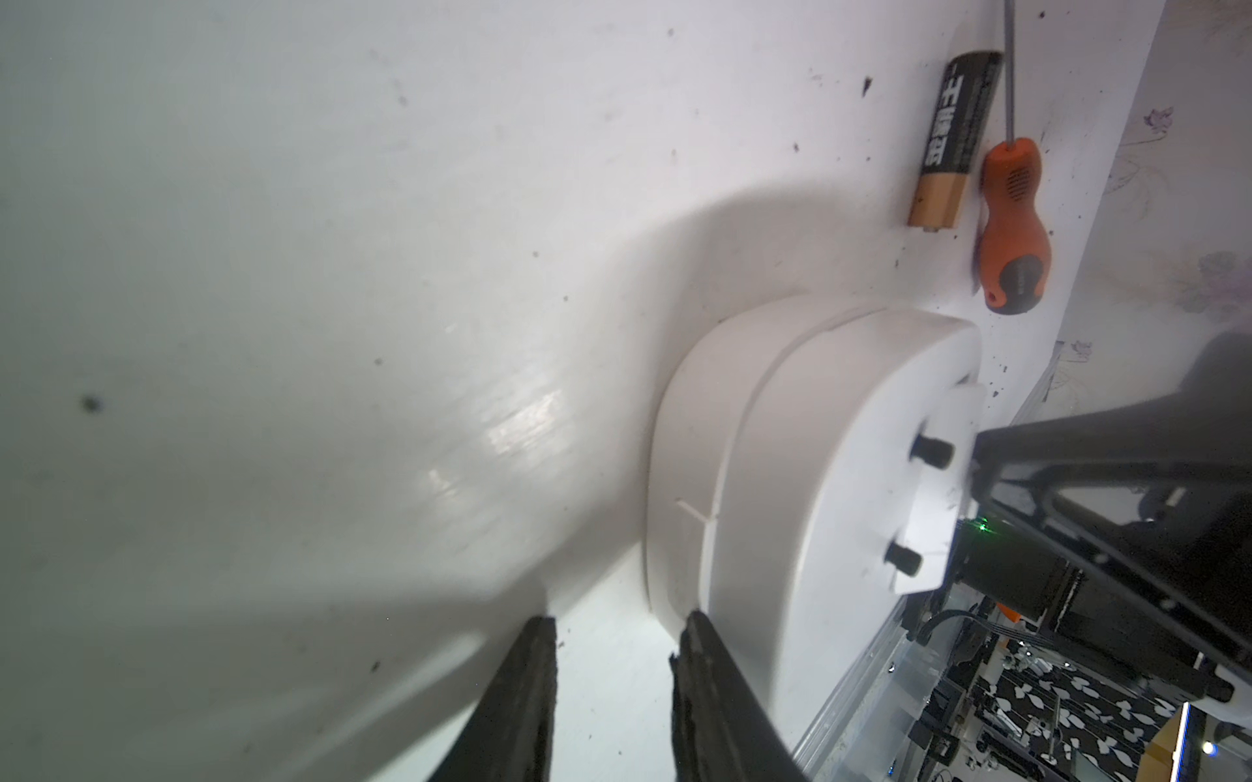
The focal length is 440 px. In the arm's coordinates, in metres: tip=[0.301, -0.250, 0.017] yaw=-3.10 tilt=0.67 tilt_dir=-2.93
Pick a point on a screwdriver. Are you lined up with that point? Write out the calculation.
Screwdriver: at (1014, 251)
Spot straight below the gripper: (591, 601)
Error right in the picture ~ 0.226 m
Error up in the picture ~ 0.063 m
Picture right, in the arm's axes = (cos(yaw), sin(yaw)) = (cos(-3.10), sin(-3.10)) = (-0.999, -0.042)
Picture up, in the arm's axes = (-sin(yaw), cos(yaw)) = (0.042, -0.999)
Move = error right * picture right + error up * picture up = 0.226 * (-0.999, -0.042) + 0.063 * (0.042, -0.999) = (-0.223, -0.072) m
Target = tip + move = (0.301, -0.250) + (-0.223, -0.072) = (0.078, -0.322) m
Length of the move = sqrt((-0.223)**2 + (-0.072)**2) = 0.234 m
Lined up (within 0.02 m)? 0.234 >= 0.02, so no
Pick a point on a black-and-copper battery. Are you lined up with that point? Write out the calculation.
Black-and-copper battery: at (967, 90)
Spot straight below the gripper: (591, 601)
Error right in the picture ~ 0.139 m
Error up in the picture ~ 0.112 m
Picture right, in the arm's axes = (cos(yaw), sin(yaw)) = (cos(-3.10), sin(-3.10)) = (-0.999, -0.042)
Picture up, in the arm's axes = (-sin(yaw), cos(yaw)) = (0.042, -0.999)
Move = error right * picture right + error up * picture up = 0.139 * (-0.999, -0.042) + 0.112 * (0.042, -0.999) = (-0.134, -0.118) m
Target = tip + move = (0.301, -0.250) + (-0.134, -0.118) = (0.167, -0.368) m
Length of the move = sqrt((-0.134)**2 + (-0.118)**2) = 0.179 m
Lined up (within 0.02 m)? 0.179 >= 0.02, so no
